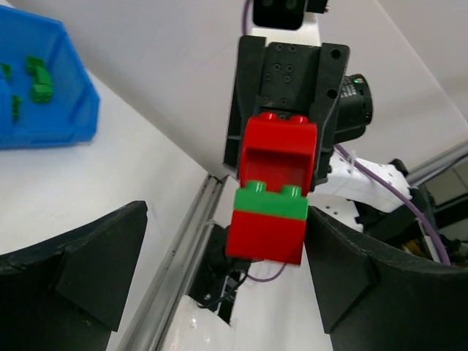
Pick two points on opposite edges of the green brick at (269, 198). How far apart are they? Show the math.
True size ≈ 3.1 cm
Opposite edges: (236, 194), (307, 204)
Size in the image = sqrt((307 - 236)^2 + (204 - 194)^2) = 72 px
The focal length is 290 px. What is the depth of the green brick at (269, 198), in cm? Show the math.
Depth = focal length * true size / size in the image = 290 * 3.1 / 72 = 12.5 cm
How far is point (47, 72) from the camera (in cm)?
60.9
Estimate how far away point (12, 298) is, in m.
0.061
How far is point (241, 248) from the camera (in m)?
0.125
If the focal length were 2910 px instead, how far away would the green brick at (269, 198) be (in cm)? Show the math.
Depth = focal length * true size / size in the image = 2910 * 3.1 / 72 = 125.3 cm
